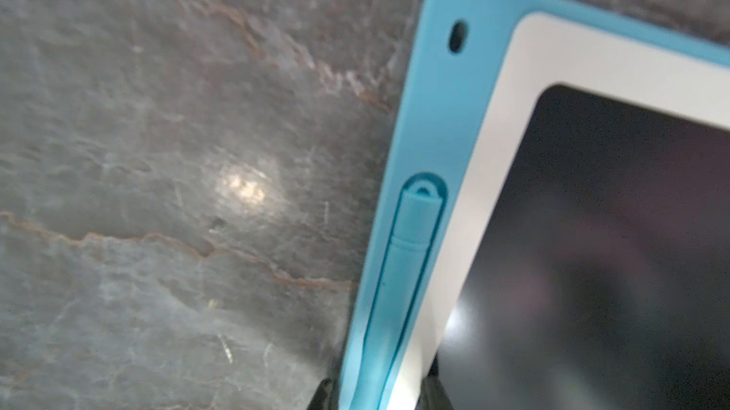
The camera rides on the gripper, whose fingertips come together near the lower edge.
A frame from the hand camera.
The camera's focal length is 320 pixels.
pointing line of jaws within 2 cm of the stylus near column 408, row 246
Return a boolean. false
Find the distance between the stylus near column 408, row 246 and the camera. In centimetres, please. 7.6 cm
